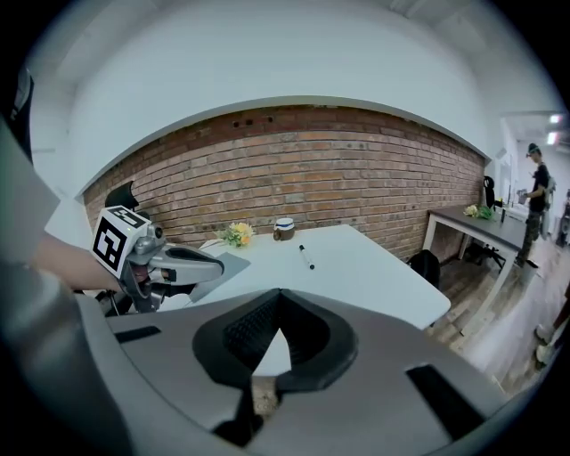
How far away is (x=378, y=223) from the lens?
2.756ft

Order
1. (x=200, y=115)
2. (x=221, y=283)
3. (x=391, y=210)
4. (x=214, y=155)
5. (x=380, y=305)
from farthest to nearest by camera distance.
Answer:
(x=391, y=210), (x=214, y=155), (x=200, y=115), (x=221, y=283), (x=380, y=305)

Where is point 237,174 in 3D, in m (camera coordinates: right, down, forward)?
(-0.265, -0.294, 0.737)

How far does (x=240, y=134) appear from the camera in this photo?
2.192ft

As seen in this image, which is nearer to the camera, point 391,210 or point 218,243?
point 218,243

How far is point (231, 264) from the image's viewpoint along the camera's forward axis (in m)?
0.465

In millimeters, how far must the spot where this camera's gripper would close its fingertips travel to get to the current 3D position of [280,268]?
326

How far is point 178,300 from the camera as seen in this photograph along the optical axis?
29.4 cm

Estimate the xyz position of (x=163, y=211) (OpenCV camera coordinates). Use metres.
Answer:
(-0.864, -0.094, 0.787)

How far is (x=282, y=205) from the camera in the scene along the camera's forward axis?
2.609 feet

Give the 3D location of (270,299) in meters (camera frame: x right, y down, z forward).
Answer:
(-0.009, 0.056, 0.093)

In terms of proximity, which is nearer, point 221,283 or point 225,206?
point 221,283

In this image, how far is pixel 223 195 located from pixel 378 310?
865 mm

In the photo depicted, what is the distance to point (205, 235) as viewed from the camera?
0.844 metres

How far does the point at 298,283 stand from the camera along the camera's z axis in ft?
1.141

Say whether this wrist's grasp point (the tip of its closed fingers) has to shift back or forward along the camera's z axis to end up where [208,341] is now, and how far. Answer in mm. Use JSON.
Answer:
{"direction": "back", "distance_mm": 66}

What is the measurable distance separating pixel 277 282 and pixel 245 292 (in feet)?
0.300

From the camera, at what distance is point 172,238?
0.846 meters

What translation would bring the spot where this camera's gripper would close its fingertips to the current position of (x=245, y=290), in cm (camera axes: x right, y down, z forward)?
(-9.4, 12.6, 22.9)

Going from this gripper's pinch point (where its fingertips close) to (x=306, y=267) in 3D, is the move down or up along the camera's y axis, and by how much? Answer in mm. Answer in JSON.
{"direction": "down", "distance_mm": 84}

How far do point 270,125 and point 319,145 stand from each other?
0.990 ft

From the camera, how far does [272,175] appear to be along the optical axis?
0.743 meters

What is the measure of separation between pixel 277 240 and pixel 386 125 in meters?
1.022

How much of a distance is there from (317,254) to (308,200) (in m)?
0.401

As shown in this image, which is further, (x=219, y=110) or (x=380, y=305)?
(x=219, y=110)

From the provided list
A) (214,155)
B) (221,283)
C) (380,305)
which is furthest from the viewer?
(214,155)

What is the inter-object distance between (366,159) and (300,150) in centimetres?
42.2
